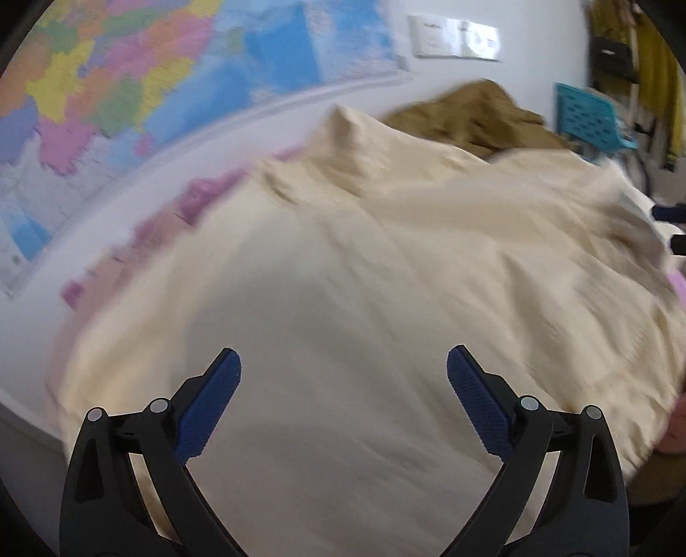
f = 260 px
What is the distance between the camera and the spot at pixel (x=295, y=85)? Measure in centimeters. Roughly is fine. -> About 30 centimeters.
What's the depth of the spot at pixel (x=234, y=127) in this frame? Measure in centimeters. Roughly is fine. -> About 30 centimeters.
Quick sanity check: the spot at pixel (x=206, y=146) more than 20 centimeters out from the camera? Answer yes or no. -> Yes.
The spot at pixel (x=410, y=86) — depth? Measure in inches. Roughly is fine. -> About 14 inches.
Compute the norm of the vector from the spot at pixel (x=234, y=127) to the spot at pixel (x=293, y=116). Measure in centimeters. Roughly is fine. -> About 9 centimeters.
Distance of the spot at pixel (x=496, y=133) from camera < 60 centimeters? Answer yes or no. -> Yes.
